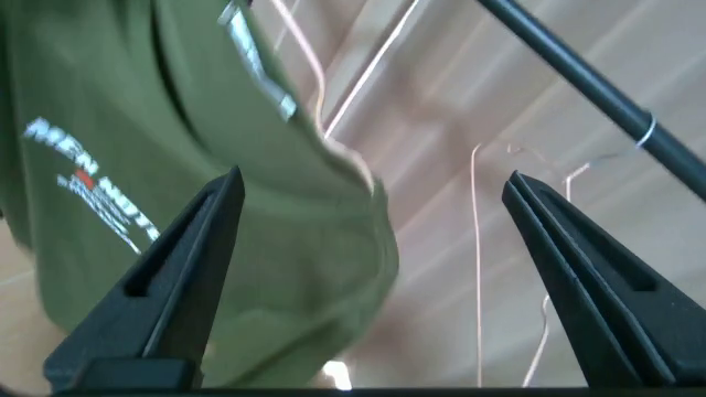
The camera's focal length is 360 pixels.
Query: Estimate how far from the lens pixel (299,23) is. Say it as you would aloud.
Result: sixty-six centimetres
Query: So how far away from us is pixel (410,76) in this picture? Say it as you would aloud.
Result: sixty centimetres
Query: What is the distance between the camera and pixel (346,103)? Say it as you would aloud.
Result: sixty-nine centimetres
Query: Let me check the distance from pixel (472,336) to pixel (453,366). Say it as you would aloud.
Result: twelve centimetres
Query: Pixel (623,27) or pixel (453,366): which one is nearer the camera?
Result: pixel (623,27)
Query: I want to know how far pixel (346,103) is from pixel (667,184). Say it as you would aloud.
Result: fifty-two centimetres
Query: Is pixel (472,336) in excess of 100 centimetres from the lens? (Y/N)
Result: N
Query: Please give distance of pixel (410,76) from pixel (299,23). Say it as you would aloud.
Result: twenty-four centimetres
